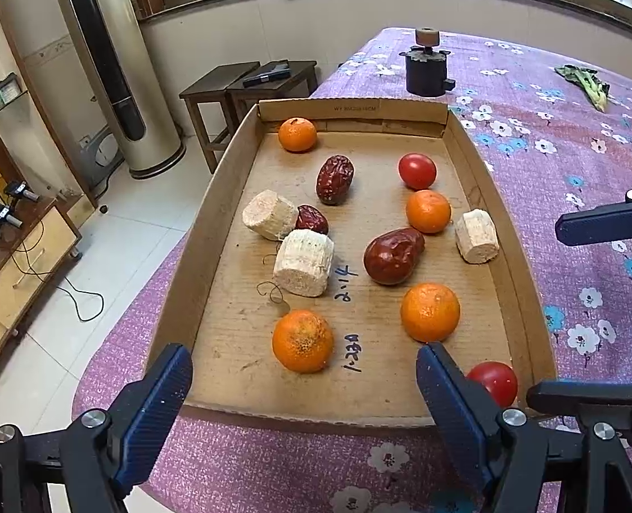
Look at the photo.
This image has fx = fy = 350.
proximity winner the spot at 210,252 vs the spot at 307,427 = spot at 307,427
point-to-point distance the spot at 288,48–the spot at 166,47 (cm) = 77.3
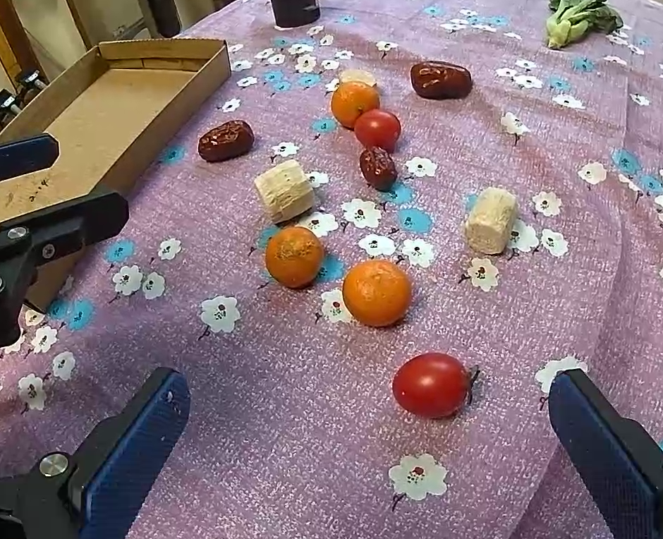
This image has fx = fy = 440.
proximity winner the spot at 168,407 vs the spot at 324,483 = spot at 168,407
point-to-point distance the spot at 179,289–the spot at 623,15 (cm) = 61.0
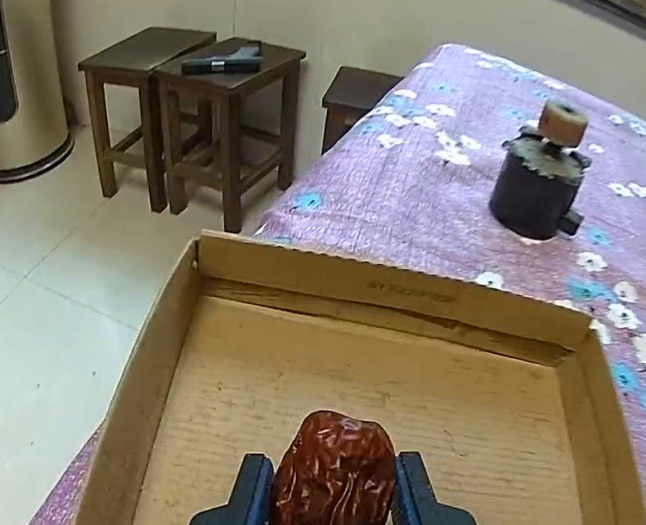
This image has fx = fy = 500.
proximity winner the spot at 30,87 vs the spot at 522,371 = spot at 522,371
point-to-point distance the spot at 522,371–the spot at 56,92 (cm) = 186.4
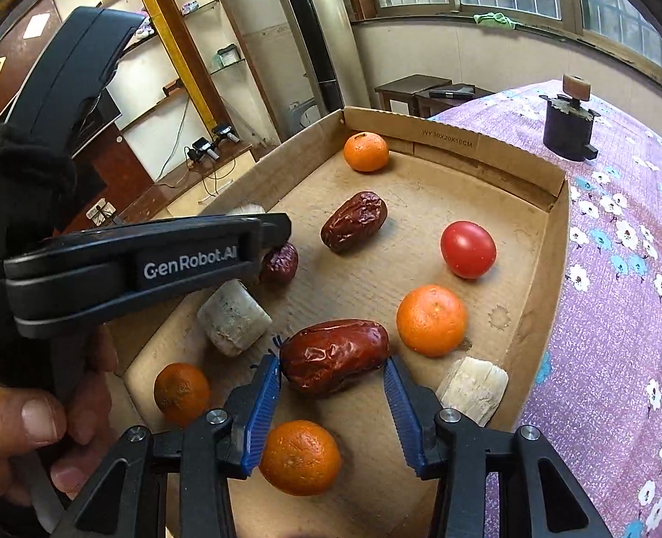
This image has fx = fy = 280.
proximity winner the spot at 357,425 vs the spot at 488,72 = spot at 357,425
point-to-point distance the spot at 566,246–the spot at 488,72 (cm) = 143.8
